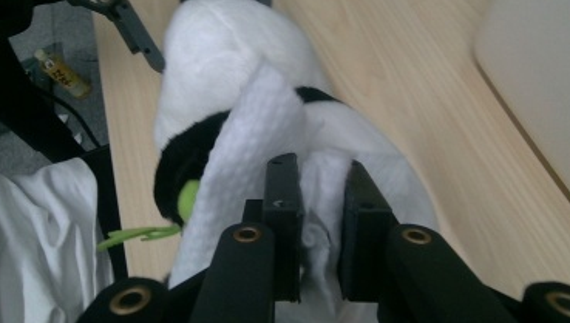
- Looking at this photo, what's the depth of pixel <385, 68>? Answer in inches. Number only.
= 12.0
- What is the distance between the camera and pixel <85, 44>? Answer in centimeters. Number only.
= 130.7
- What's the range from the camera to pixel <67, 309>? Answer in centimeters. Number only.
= 29.7
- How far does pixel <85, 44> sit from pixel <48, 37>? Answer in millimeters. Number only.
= 196
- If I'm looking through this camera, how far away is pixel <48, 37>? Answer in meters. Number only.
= 1.352
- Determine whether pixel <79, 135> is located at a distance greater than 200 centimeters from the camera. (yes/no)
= no
